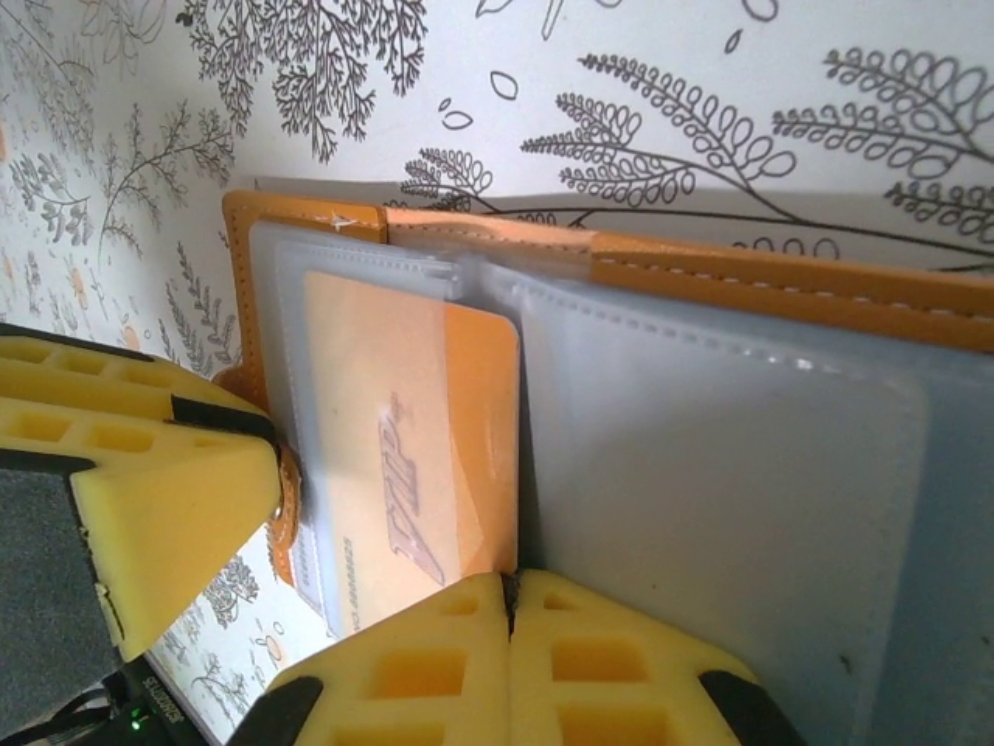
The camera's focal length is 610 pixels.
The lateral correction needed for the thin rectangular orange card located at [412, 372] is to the left.
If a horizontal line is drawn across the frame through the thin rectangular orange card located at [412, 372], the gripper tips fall below it.
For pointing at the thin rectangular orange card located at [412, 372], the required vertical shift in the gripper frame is up.
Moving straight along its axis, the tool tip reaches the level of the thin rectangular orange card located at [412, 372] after 2.1cm.
